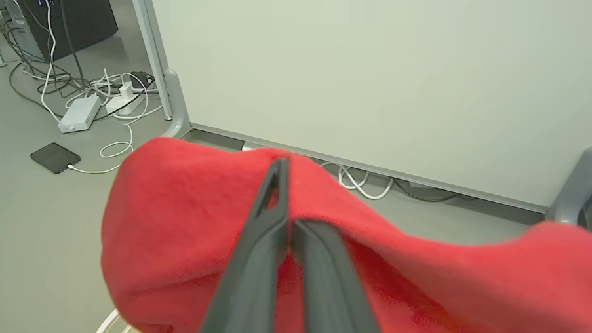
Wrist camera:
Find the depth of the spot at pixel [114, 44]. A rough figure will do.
1.84 meters
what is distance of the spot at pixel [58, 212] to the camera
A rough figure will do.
0.80 meters
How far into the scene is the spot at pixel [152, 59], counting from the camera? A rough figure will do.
1.02 meters
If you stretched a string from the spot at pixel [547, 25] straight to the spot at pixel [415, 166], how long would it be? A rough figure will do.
0.35 meters
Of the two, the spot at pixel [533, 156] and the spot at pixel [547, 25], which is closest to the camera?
the spot at pixel [547, 25]
